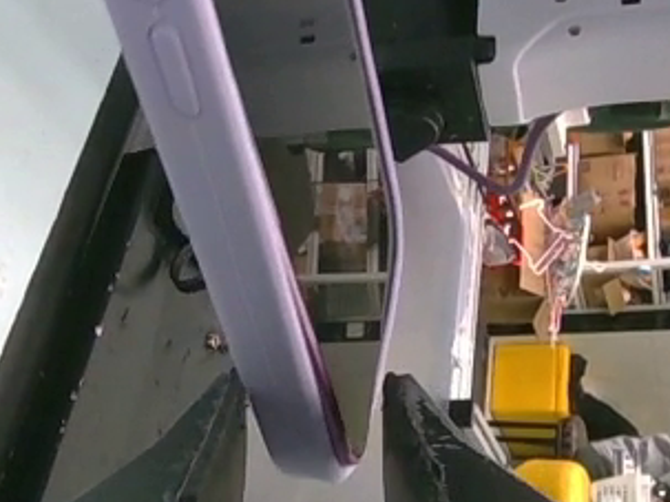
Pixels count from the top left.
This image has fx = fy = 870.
Now find how far the surface at (208, 144) is from the surface at (29, 228). Report lengths in m. Round it. Answer in JSON.
Answer: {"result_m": 0.25}
What depth would a depth sensor at the camera report for the surface at (421, 191) in m? Round it. Answer in JSON.
Answer: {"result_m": 0.83}
Let me know whether the surface at (542, 368) is farther from the camera than 8 metres. Answer in JSON.
Answer: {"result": false}
Kindly provide the distance between the surface at (421, 191) and the surface at (206, 180). Report lengths in m. Round it. Answer in JSON.
Answer: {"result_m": 0.73}
At what distance from the camera does the surface at (206, 180) appear in m? Round it. Answer in JSON.
Answer: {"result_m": 0.11}
